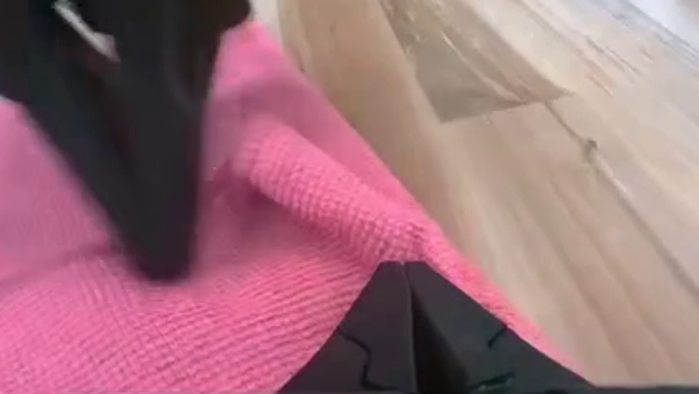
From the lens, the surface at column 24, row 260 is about 136 millimeters away.
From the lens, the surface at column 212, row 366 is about 105 millimeters away.
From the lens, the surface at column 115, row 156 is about 113 millimeters away.
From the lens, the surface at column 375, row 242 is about 119 millimeters away.
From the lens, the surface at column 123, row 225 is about 116 millimeters away.
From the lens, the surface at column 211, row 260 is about 125 millimeters away.
